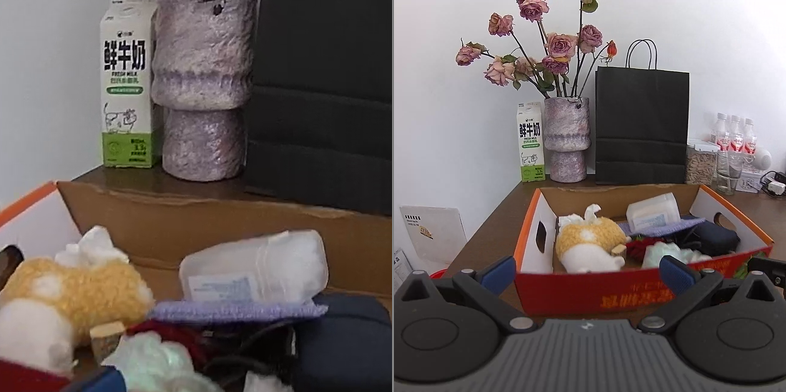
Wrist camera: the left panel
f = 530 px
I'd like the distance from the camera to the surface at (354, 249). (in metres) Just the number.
0.393

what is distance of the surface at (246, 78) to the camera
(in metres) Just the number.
0.635

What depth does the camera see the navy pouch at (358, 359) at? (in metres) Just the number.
0.259

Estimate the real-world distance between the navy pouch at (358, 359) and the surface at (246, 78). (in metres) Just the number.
0.441

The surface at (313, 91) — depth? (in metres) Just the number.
0.574

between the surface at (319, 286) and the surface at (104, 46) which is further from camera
surface at (104, 46)

